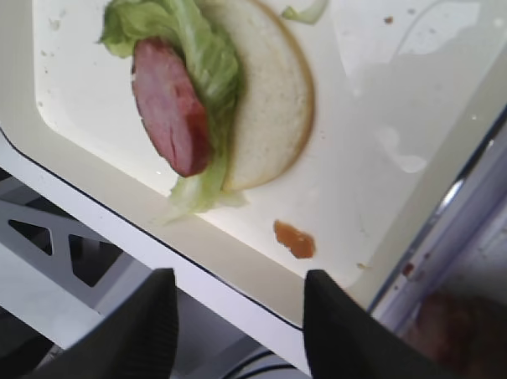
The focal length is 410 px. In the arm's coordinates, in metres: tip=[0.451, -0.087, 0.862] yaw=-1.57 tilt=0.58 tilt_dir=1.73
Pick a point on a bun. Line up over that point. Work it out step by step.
Bun: pixel (268, 100)
Spot straight below the gripper: (345, 189)
Offset right in the image ≈ -0.034 m
Offset up in the image ≈ 0.039 m
Image right, in the arm's axes = (cos(yaw), sin(yaw)) = (cos(-1.57), sin(-1.57)) = (0.001, -1.000)
Image up, in the arm's axes = (-sin(yaw), cos(yaw)) = (1.000, 0.001)
Move = offset right * image right + offset up * image up = -0.034 * (0.001, -1.000) + 0.039 * (1.000, 0.001) = (0.039, 0.034) m
Target = tip + move = (0.451, -0.087) + (0.039, 0.034) = (0.490, -0.053) m
Distance to move = sqrt(0.039^2 + 0.034^2) = 0.052 m
Already lined up (within 0.02 m)? 0.052 >= 0.02, so no
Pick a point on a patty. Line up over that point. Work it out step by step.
Patty: pixel (169, 104)
Spot straight below the gripper: (345, 189)
Offset right in the image ≈ -0.062 m
Offset up in the image ≈ 0.040 m
Image right, in the arm's axes = (cos(yaw), sin(yaw)) = (cos(-1.57), sin(-1.57)) = (0.001, -1.000)
Image up, in the arm's axes = (-sin(yaw), cos(yaw)) = (1.000, 0.001)
Move = offset right * image right + offset up * image up = -0.062 * (0.001, -1.000) + 0.040 * (1.000, 0.001) = (0.040, 0.062) m
Target = tip + move = (0.451, -0.087) + (0.040, 0.062) = (0.491, -0.025) m
Distance to move = sqrt(0.040^2 + 0.062^2) = 0.074 m
Already lined up (within 0.02 m)? 0.074 >= 0.02, so no
